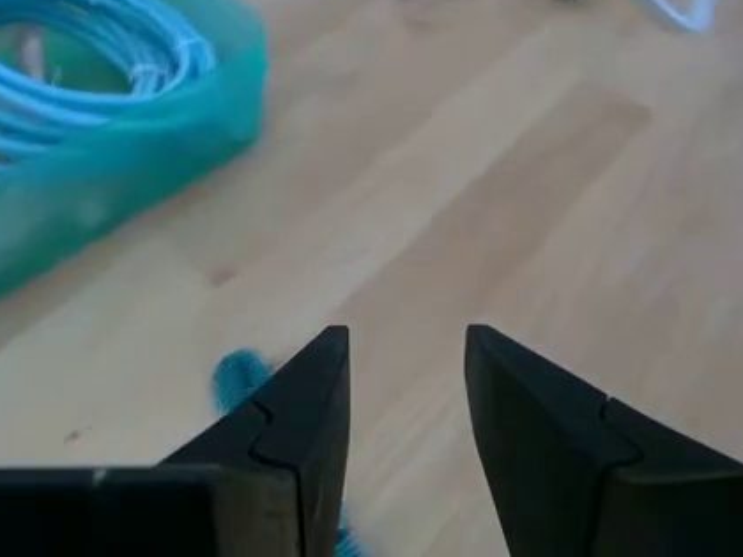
Q: Find the offset of the light-blue coil @ x=13, y=43 from the fingertip point, expressed in the gripper frame. (Unit: centimetres) Format: JSON Count right and down and forward as positive.
A: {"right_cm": -18.8, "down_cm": -5.3, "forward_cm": 21.8}
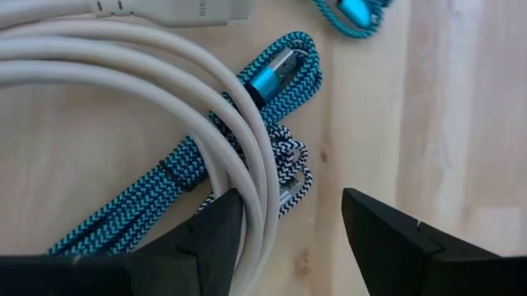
Q: Find the offset of the white coil @ x=247, y=177 from the fingertip point, expressed in the gripper frame. (Unit: centimetres) Format: JSON Count right and down and forward as positive.
A: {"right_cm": -1.7, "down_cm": -1.1, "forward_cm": -0.5}
